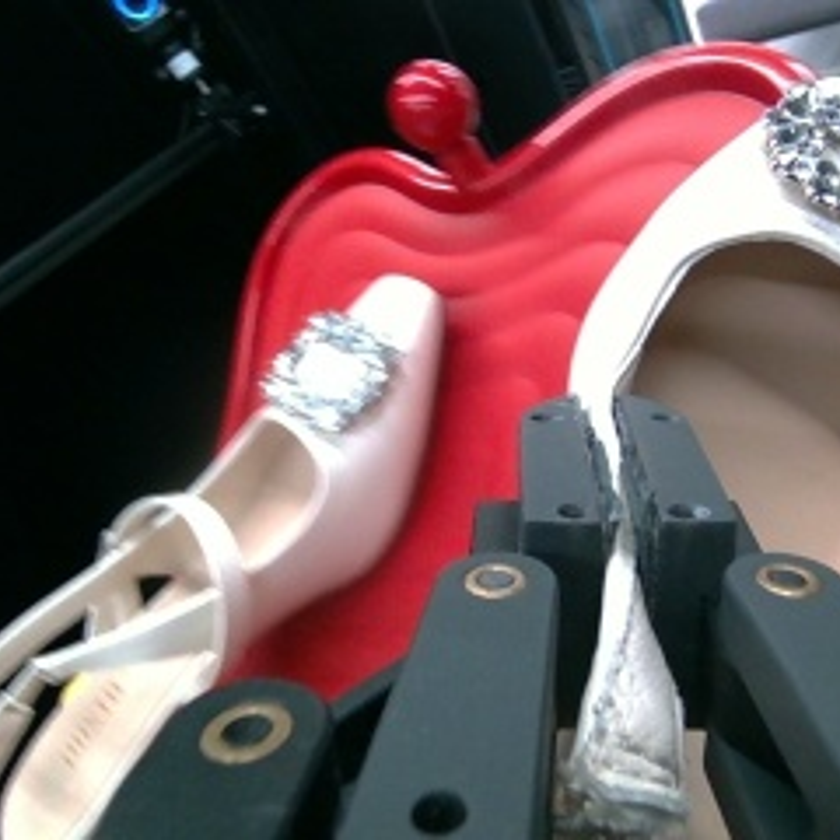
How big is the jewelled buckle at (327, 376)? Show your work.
Actual size ≈ 3.8 cm
Edge pixels: (305, 419), (357, 323)
Apparent size = √((357 - 305)² + (419 - 323)²) = 109 px
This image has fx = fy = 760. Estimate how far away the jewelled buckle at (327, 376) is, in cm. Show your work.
Distance = focal length × actual size / apparent size = 760 × 3.8 / 109 = 26.5 cm
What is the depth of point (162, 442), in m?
1.228
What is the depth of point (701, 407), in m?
0.171
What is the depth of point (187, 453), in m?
1.261
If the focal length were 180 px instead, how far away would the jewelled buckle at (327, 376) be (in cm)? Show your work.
Distance = focal length × actual size / apparent size = 180 × 3.8 / 109 = 6.3 cm
